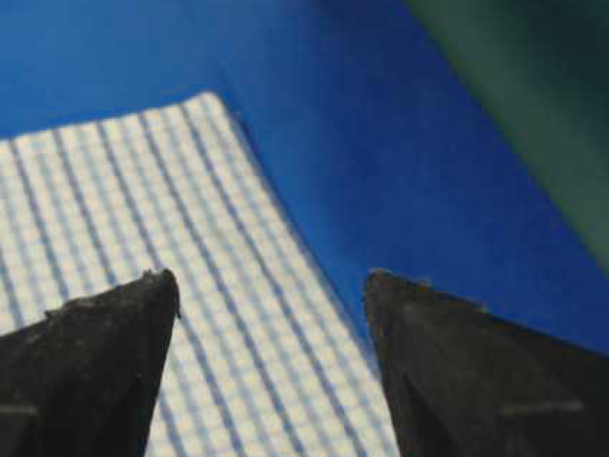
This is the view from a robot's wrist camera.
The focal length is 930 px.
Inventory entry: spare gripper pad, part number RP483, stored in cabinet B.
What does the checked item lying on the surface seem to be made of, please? It seems to be made of woven fabric.
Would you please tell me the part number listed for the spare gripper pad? Part number RP483
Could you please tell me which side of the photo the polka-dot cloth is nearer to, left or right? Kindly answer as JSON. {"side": "left", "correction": "The cloth has a checked pattern, not polka dots."}
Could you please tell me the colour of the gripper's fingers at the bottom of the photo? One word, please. Black
From the towel at 32,229, how far is the spot at pixel 264,241? [centimeters] Digits only. 13.0
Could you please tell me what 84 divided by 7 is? 84 divided by 7 is 12.
